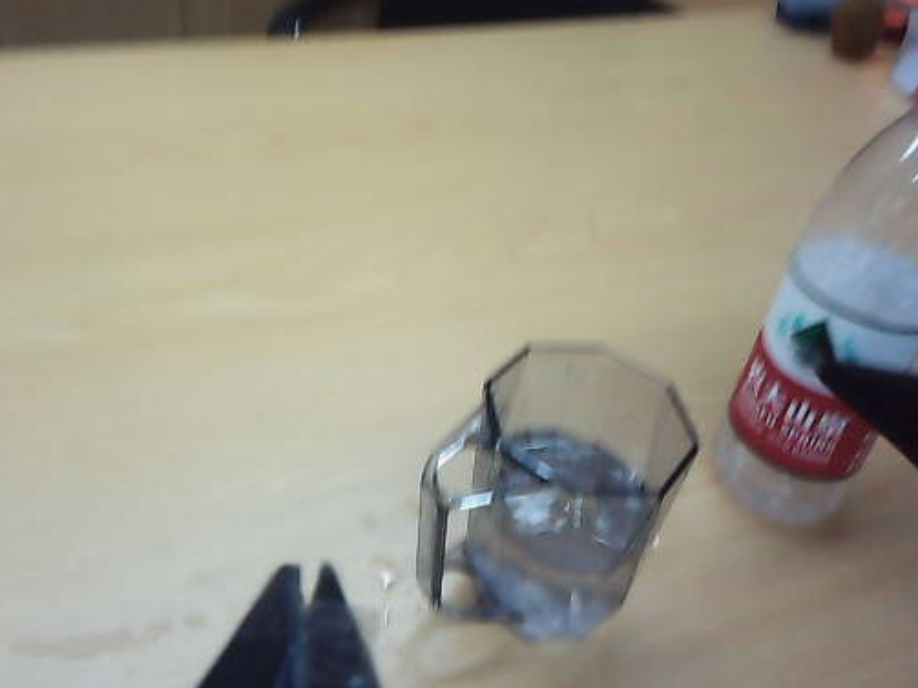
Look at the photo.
<question>I need the approach-axis distance from the fingertips to the bottle.</question>
<answer>Along the gripper's pointing direction, the bottle lies ahead of the fingertips by 0.239 m.</answer>
<question>For alignment with the bottle, is a rightward move of the end effector required? Write 1 for yes and 0 for no.</question>
<answer>1</answer>
